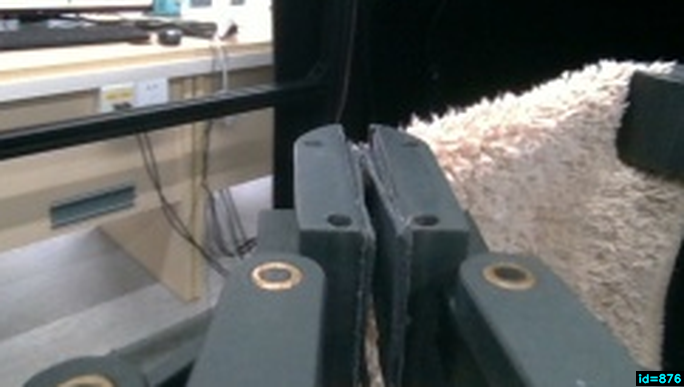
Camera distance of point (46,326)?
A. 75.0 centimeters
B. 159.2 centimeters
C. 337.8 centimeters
B.
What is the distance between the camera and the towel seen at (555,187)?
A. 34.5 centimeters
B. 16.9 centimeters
B.
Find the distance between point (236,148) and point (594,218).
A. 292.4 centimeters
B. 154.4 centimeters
B.
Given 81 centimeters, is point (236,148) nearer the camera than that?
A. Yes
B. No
B.
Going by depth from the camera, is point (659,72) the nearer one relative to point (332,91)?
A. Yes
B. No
A.
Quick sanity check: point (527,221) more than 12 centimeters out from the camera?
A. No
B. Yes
B.
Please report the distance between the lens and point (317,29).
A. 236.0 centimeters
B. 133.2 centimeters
B.
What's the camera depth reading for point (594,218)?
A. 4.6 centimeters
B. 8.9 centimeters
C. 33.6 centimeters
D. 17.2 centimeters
D.
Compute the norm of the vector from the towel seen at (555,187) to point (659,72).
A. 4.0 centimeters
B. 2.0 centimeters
A.
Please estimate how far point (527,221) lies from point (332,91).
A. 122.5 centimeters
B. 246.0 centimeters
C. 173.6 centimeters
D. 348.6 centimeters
A.
